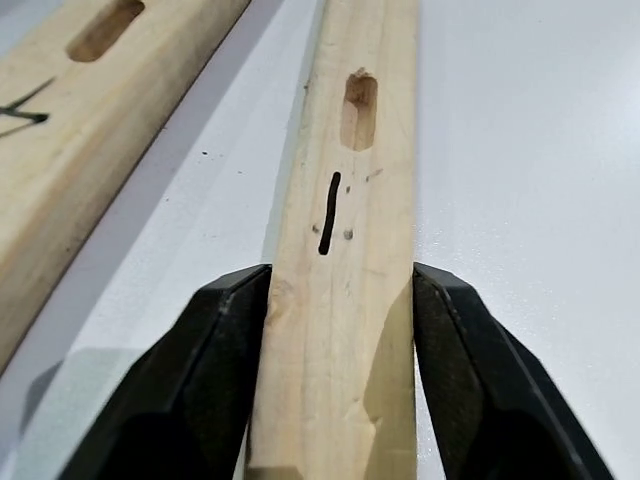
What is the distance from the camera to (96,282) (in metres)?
0.099

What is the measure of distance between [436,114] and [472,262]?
6.7 cm

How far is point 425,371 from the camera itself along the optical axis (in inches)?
2.95

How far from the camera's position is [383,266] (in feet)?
0.274

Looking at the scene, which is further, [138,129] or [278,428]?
[138,129]

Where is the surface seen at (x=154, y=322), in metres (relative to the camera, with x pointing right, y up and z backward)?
(-0.056, -0.021, -0.095)

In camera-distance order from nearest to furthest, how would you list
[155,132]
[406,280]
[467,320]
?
[467,320] → [406,280] → [155,132]

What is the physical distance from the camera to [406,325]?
0.078m

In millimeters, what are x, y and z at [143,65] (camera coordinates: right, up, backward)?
(-62, 62, -100)

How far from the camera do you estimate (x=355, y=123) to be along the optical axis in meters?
0.110

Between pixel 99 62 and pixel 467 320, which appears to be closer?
pixel 467 320

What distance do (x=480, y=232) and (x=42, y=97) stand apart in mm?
147

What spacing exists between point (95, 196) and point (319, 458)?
0.100 m

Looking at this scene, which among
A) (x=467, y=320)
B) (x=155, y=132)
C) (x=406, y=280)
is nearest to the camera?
(x=467, y=320)

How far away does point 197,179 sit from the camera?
0.115 m

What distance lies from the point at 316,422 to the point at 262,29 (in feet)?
0.559

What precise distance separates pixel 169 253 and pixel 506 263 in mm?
116

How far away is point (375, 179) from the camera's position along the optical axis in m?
0.094

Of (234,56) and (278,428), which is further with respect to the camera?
(234,56)

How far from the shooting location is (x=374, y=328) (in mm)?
77

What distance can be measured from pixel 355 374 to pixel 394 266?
0.099 feet

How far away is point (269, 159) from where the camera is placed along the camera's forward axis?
0.391 feet

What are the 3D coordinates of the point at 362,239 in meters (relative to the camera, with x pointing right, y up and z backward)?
(0.008, 0.004, -0.086)
